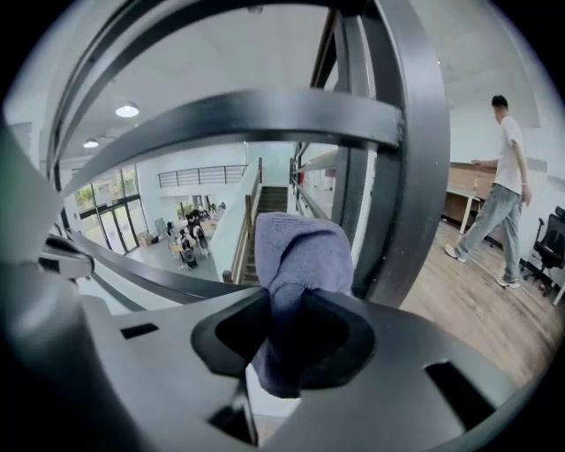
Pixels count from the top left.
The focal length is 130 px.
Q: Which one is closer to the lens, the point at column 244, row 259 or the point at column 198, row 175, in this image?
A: The point at column 244, row 259, by the look of it.
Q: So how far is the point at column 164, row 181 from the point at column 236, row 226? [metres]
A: Best guess: 6.72 m.
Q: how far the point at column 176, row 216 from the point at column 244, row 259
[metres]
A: ~7.50 m
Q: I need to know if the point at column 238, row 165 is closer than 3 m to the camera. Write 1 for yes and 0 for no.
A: 0
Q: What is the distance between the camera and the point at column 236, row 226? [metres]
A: It's 3.46 m away.
